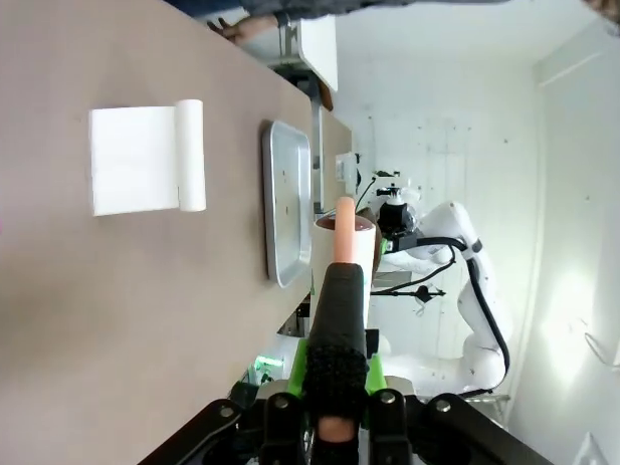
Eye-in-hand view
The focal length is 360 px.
Q: What's the distance to point column 603, row 162 from the camera position? [metres] Just the number.
A: 2.02
Q: What's the distance to point column 568, row 427 from the camera position? [metres] Just the number.
A: 2.16
Q: What's the distance to point column 359, row 420 from the camera position? [metres] Just the number.
A: 0.11
